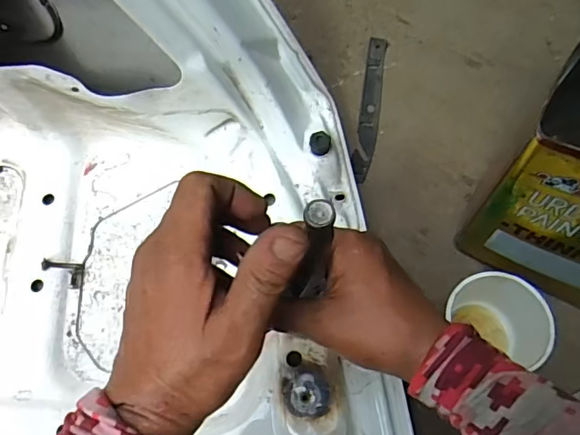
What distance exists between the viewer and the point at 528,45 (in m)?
0.712

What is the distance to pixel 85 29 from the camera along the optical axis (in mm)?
563

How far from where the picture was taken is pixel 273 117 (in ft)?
1.857

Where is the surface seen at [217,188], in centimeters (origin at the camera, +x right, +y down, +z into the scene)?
(-3.9, -1.5, 27.6)

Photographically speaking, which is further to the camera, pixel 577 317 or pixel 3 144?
pixel 3 144

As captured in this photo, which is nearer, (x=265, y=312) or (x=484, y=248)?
(x=265, y=312)

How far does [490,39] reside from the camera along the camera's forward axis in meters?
0.718

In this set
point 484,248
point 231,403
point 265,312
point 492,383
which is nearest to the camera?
point 265,312

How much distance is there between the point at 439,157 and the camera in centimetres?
64.2

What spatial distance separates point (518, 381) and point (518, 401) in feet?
0.042

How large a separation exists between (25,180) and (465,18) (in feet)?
2.046

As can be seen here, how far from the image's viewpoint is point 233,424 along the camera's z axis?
483 mm

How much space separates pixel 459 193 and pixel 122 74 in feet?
1.404

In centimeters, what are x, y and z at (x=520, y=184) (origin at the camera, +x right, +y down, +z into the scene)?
(18.9, -2.7, 42.4)

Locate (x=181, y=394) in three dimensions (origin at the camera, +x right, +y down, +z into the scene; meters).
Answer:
(-0.050, 0.082, 0.241)

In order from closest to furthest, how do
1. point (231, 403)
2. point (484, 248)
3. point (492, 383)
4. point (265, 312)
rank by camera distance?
point (265, 312) → point (492, 383) → point (231, 403) → point (484, 248)

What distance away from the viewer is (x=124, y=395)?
24.1cm

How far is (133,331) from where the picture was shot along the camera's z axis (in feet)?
0.842

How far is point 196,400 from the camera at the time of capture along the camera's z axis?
0.798ft

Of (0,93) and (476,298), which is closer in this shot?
(0,93)

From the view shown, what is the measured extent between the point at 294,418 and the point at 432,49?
51.3 centimetres

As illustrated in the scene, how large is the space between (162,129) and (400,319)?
37.7 cm

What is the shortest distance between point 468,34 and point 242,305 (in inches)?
24.76
